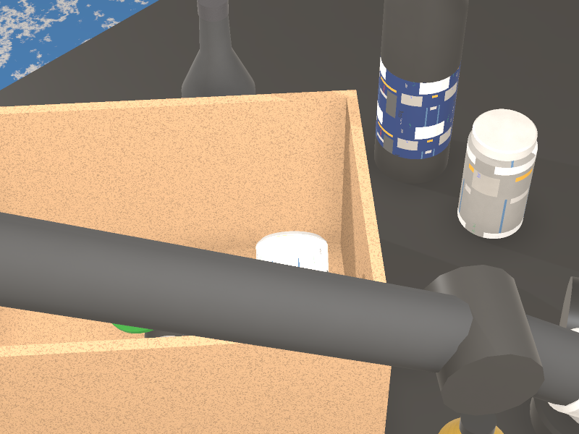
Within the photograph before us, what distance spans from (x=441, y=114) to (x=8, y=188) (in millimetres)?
474

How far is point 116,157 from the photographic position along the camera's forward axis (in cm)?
120.5

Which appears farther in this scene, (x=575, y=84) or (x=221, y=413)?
(x=575, y=84)

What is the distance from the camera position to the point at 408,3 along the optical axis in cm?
121.9

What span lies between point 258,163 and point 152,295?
630 mm

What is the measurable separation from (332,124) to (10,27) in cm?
197.4

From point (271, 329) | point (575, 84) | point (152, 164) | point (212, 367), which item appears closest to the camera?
point (271, 329)

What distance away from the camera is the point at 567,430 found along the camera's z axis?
3.689 ft

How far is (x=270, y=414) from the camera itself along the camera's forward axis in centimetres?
104.5

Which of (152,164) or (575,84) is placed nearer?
(152,164)

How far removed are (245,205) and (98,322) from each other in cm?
19.8

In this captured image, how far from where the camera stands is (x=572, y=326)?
1034 mm

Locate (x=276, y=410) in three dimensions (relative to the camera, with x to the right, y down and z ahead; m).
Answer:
(-0.012, 0.169, 1.042)

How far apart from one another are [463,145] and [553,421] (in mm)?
415

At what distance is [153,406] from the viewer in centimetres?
102.4

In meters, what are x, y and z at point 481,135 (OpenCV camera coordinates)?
(0.201, -0.085, 1.247)

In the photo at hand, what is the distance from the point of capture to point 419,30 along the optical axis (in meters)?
1.23

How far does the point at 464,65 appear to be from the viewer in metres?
1.53

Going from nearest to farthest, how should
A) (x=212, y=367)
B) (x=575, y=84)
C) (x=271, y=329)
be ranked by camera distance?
(x=271, y=329) → (x=212, y=367) → (x=575, y=84)

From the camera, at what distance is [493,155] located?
123.9cm

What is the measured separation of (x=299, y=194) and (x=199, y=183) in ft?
0.35

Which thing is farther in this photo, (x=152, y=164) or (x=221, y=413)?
(x=152, y=164)

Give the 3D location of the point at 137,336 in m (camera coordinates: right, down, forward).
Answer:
(-0.158, 0.125, 1.241)
